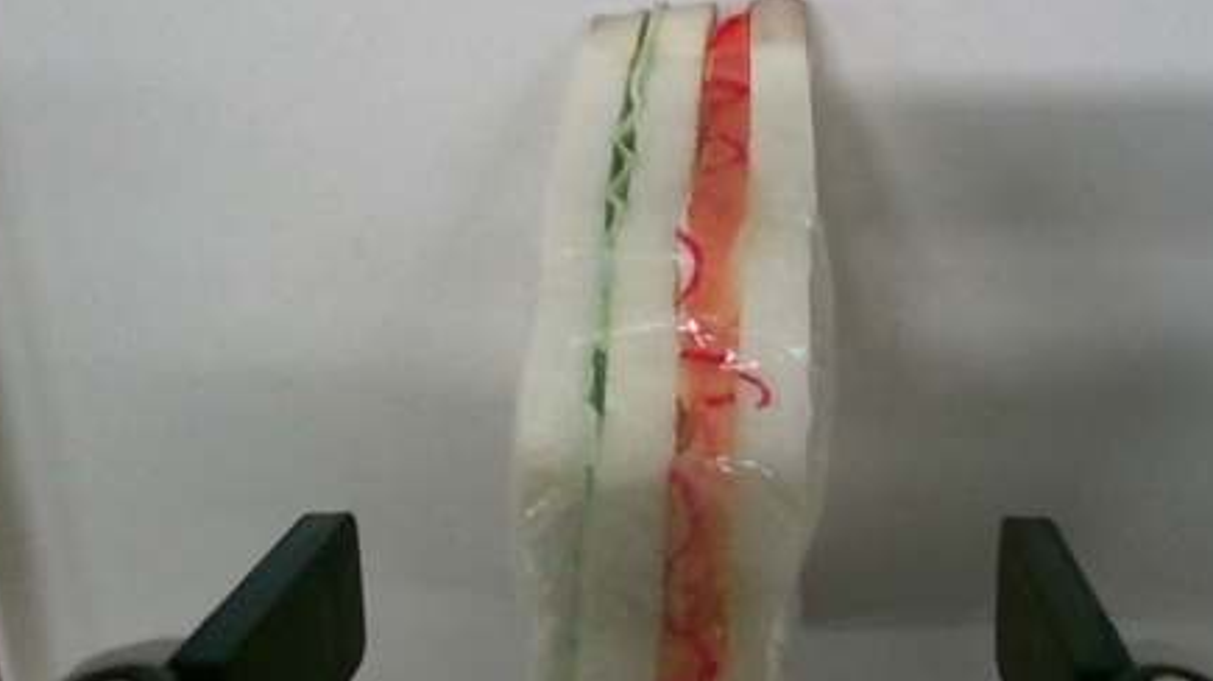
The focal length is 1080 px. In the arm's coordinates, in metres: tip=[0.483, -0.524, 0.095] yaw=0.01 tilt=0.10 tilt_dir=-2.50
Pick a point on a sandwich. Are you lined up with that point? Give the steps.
Sandwich: at (673, 422)
Going straight down, the gripper lands at: (694, 508)
Error right in the picture: about -0.004 m
Error up in the picture: about 0.011 m
Picture right, in the arm's axes = (cos(yaw), sin(yaw)) = (cos(0.01), sin(0.01)) = (1.000, 0.010)
Picture up, in the arm's axes = (-sin(yaw), cos(yaw)) = (-0.010, 1.000)
Move = error right * picture right + error up * picture up = -0.004 * (1.000, 0.010) + 0.011 * (-0.010, 1.000) = (-0.004, 0.011) m
Goal = tip + move = (0.483, -0.524) + (-0.004, 0.011) = (0.479, -0.513) m
Distance to move = sqrt((-0.004)^2 + 0.011^2) = 0.012 m
Lined up (within 0.02 m)? 0.012 < 0.02, so yes
